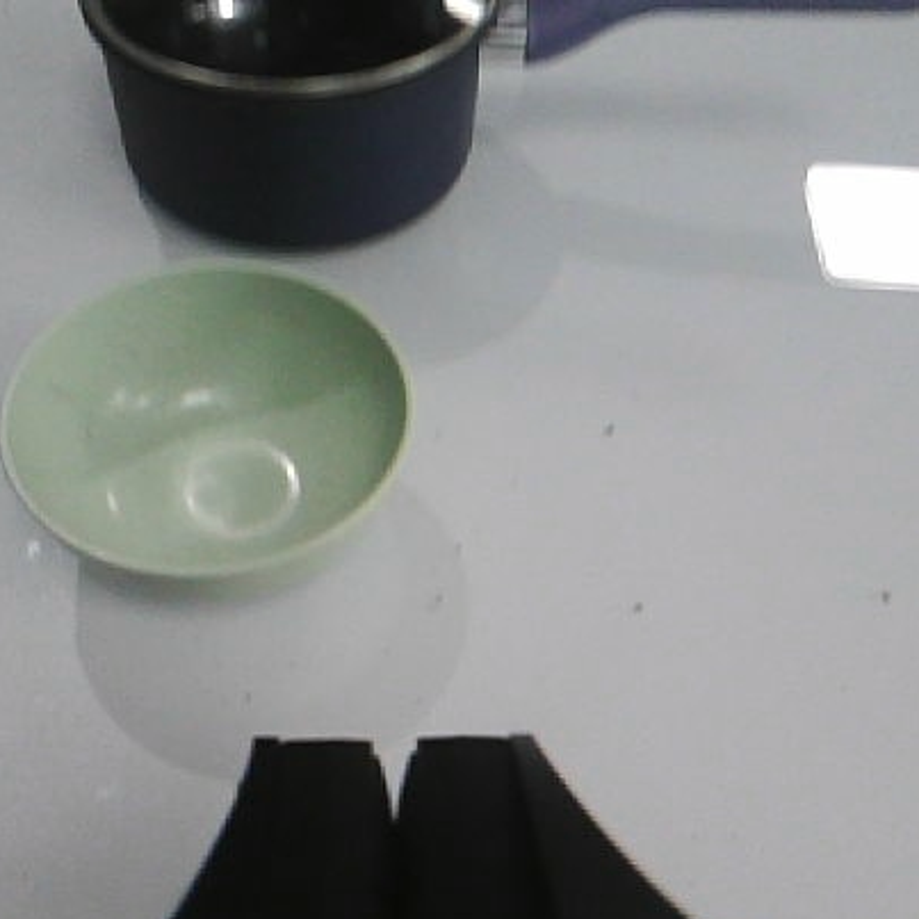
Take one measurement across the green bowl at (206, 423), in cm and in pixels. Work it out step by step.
Actual span ≈ 13.5 cm
Edge pixels: (1, 421), (407, 421)
Span in pixels = 407 - 1 = 406 px
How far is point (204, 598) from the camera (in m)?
0.396
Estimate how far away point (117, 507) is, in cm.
41.8
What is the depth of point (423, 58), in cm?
43.1
